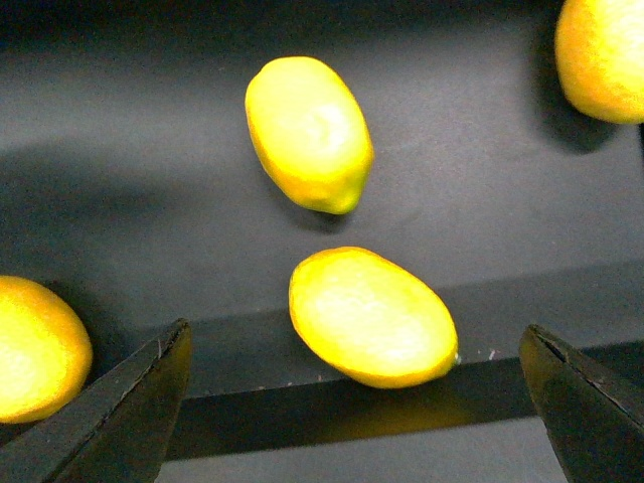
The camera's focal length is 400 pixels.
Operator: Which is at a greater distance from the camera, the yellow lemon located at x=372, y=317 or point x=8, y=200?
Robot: point x=8, y=200
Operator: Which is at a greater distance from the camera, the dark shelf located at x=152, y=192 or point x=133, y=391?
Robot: dark shelf located at x=152, y=192
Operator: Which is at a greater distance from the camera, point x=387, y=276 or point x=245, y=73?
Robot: point x=245, y=73
